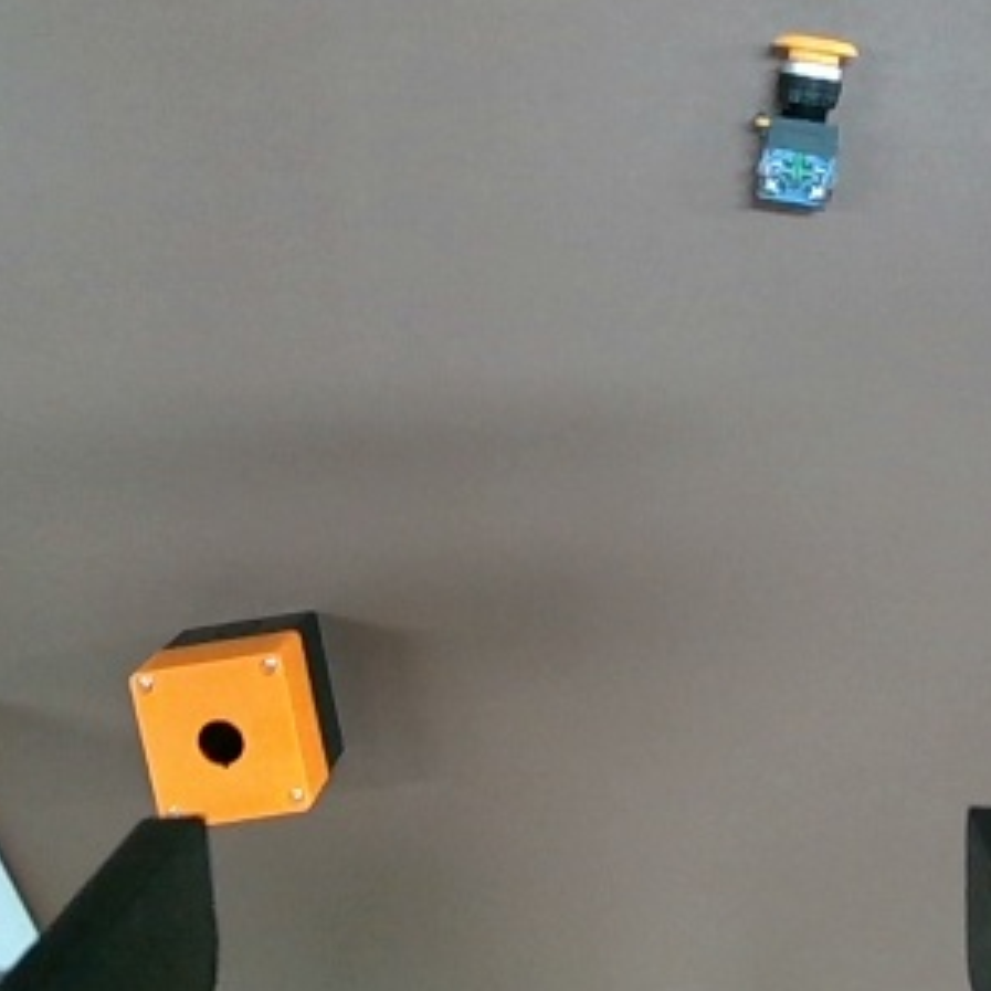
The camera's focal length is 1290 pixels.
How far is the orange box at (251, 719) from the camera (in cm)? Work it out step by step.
Real size ≈ 8.6 cm
Endpoints: (143, 741), (332, 704)
Apparent size = √((332 - 143)² + (741 - 704)²) = 193 px
Distance from the camera = focal length × real size / apparent size = 1290 × 8.6 / 193 = 57.5 cm
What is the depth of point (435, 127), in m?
0.61
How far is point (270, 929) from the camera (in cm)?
66.8
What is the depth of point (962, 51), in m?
0.61
